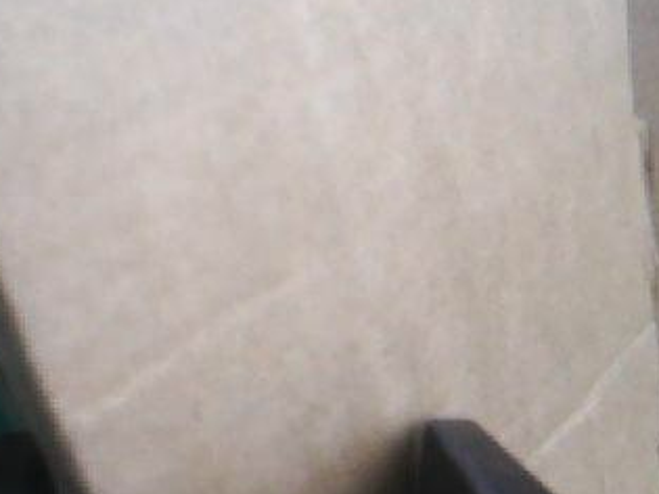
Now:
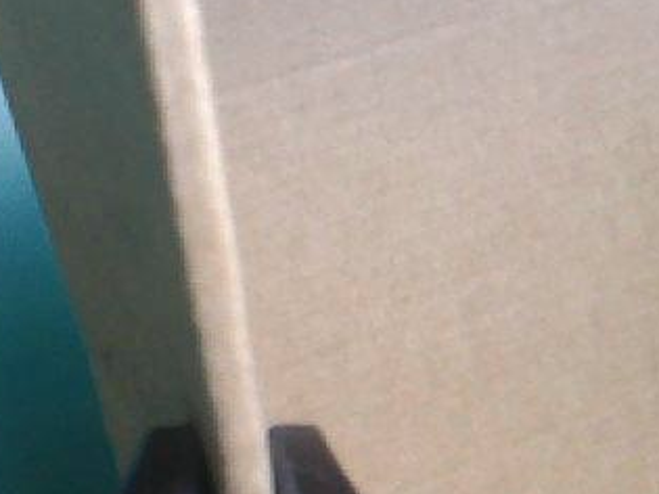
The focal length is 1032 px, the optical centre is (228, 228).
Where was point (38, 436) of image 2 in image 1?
out of view
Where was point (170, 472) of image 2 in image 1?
on the gripper
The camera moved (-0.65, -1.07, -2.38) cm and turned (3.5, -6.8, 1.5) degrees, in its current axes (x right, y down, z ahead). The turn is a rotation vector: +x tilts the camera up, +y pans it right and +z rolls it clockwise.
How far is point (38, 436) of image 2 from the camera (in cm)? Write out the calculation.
Match in image 1: out of view, so can't triangulate
Depth by eye ≈ 31.1 cm
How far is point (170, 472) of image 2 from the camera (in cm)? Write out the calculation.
Match in image 1: it moves with the camera, so can't triangulate
Depth by eye ≈ 10.3 cm
